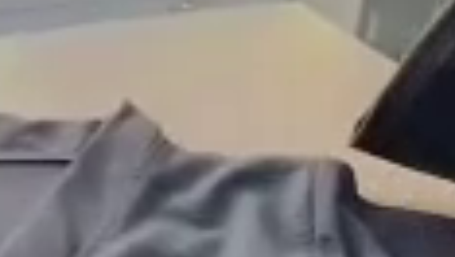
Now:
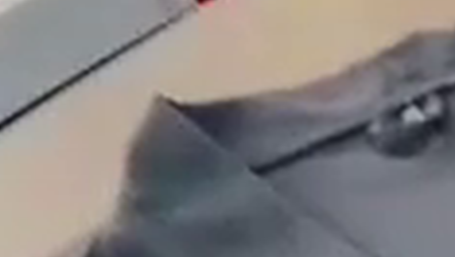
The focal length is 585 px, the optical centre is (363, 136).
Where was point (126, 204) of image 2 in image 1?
out of view
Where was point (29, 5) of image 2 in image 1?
out of view
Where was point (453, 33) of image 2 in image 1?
[24, 127]
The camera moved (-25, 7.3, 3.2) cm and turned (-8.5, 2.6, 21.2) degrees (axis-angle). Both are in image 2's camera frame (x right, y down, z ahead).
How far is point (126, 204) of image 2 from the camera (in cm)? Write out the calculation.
Same point in image 1: out of view, so can't triangulate
Depth: about 19.4 cm
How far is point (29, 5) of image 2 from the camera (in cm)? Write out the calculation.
Same point in image 1: out of view, so can't triangulate
Depth: about 154.5 cm
